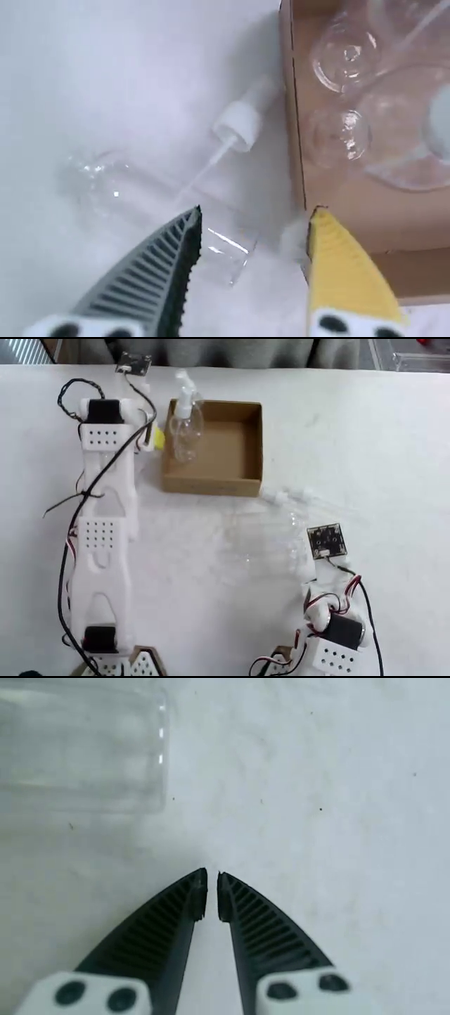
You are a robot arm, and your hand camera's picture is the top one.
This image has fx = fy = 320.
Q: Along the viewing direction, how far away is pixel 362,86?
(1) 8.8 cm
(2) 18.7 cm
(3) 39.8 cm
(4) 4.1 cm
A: 2
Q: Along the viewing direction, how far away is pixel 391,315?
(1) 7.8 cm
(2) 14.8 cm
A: 1
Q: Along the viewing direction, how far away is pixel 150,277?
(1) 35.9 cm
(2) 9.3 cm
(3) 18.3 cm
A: 2
